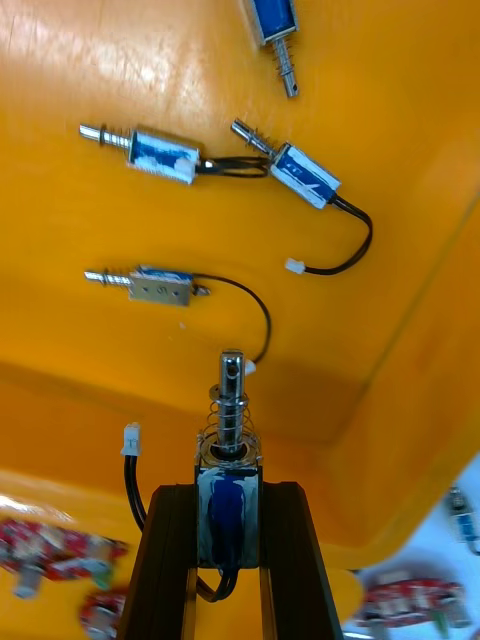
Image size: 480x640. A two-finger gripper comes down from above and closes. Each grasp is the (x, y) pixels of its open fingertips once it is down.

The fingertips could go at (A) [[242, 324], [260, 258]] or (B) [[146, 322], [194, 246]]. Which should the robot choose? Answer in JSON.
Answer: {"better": "B", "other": "misses"}

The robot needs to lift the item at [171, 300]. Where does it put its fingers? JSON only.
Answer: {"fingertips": [[169, 316], [174, 247]]}

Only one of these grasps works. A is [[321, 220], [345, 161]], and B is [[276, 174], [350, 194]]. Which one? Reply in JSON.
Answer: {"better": "A", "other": "too_narrow"}

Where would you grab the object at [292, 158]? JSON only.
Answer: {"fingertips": [[301, 227], [352, 158]]}

